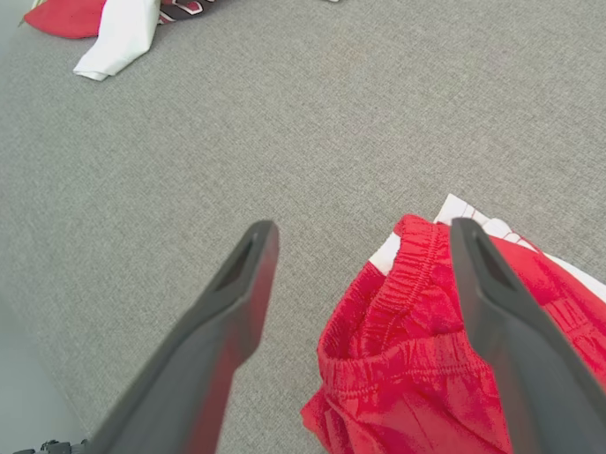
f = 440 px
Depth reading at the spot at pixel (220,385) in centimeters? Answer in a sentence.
It's roughly 7.4 cm from the lens.

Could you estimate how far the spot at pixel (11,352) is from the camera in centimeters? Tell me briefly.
Depth: 71.0 cm.

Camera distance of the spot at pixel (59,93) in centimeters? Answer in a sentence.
It's 37.0 cm away.

